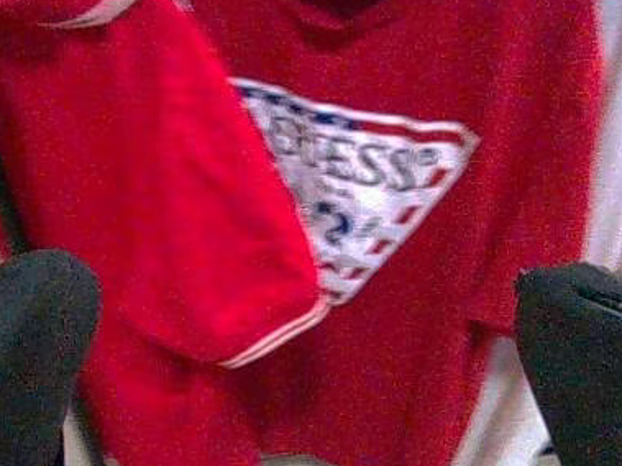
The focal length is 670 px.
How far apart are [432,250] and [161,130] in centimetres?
25.0

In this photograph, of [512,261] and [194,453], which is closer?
[512,261]

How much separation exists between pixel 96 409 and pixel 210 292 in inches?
13.38

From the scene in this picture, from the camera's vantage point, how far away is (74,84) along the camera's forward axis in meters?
0.435

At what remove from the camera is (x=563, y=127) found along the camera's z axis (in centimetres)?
42.2

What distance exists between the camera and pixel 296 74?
0.529 metres

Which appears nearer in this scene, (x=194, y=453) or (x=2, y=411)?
(x=2, y=411)

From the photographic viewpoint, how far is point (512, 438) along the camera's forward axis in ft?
2.033

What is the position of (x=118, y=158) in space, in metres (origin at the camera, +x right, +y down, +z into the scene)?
(-0.128, -0.050, 0.439)

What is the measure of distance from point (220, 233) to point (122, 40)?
0.130 m

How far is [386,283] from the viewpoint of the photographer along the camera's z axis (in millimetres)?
591

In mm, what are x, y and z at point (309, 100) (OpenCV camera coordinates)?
(-1, -104, 532)

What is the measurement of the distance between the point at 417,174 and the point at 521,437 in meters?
0.269

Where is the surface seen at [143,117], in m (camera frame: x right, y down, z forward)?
(-0.102, -0.070, 0.404)

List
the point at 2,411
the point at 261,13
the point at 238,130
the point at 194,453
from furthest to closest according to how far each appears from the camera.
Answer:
the point at 194,453
the point at 261,13
the point at 238,130
the point at 2,411

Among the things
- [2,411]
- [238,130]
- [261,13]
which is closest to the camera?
[2,411]

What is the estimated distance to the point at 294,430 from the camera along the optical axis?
790 mm

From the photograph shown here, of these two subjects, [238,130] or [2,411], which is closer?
[2,411]

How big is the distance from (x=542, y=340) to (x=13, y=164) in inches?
20.00

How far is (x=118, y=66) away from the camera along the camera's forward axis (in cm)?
40.4

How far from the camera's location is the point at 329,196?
56.6 centimetres

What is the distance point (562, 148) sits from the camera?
1.405 feet

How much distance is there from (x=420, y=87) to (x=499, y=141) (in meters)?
0.068
